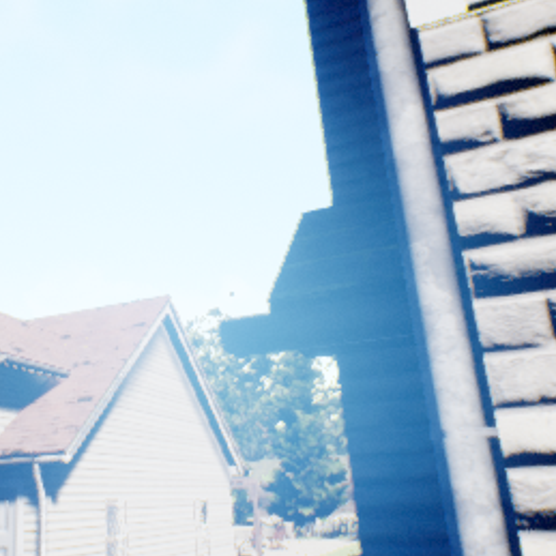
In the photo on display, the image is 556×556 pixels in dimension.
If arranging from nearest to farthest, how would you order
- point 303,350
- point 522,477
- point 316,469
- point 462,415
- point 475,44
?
point 522,477
point 462,415
point 475,44
point 303,350
point 316,469

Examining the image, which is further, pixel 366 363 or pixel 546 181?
pixel 366 363

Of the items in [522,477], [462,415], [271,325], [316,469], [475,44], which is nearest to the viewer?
[522,477]

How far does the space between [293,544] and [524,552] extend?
4116cm

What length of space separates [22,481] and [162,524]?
5.13 meters

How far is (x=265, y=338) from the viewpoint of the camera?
9.33 ft

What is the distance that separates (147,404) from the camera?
56.8ft

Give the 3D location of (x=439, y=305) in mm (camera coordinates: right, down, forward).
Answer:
(345, 63, 1663)

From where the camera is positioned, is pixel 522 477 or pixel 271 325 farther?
pixel 271 325

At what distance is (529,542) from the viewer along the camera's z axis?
1452 millimetres

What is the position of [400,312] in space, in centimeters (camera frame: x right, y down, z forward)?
(43, 13, 271)

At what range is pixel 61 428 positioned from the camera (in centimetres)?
1326

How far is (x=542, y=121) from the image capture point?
5.47 feet

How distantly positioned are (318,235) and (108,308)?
53.3 feet

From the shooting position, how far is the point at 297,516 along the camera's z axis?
49.0m

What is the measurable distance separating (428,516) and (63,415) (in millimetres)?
12028

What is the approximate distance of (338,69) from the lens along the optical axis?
4.26 metres

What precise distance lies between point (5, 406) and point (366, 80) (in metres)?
12.3

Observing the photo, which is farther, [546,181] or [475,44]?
[475,44]

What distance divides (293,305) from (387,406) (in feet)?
2.02

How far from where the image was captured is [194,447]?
65.1 feet

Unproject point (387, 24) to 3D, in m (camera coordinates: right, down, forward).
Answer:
(0.27, -0.67, 1.89)

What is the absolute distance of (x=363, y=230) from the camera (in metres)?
3.58
